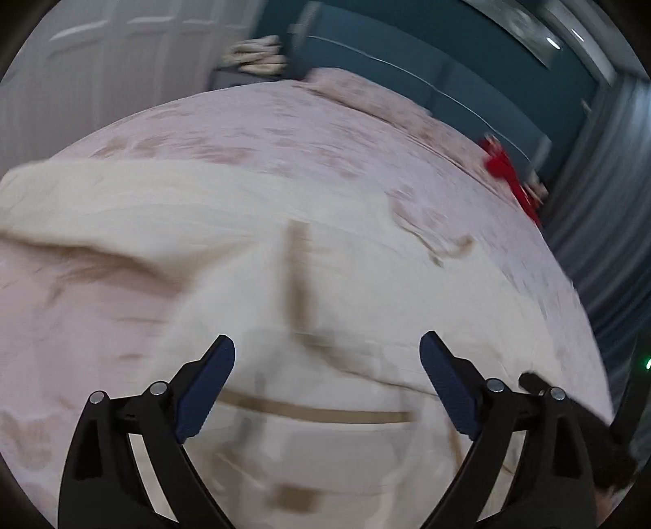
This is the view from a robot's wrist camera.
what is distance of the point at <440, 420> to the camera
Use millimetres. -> 184
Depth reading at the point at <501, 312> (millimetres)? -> 307
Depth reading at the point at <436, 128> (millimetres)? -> 1075
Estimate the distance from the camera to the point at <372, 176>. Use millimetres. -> 496
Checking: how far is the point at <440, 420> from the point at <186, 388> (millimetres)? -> 220
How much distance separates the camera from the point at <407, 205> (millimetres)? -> 460
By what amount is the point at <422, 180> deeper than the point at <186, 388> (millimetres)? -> 555
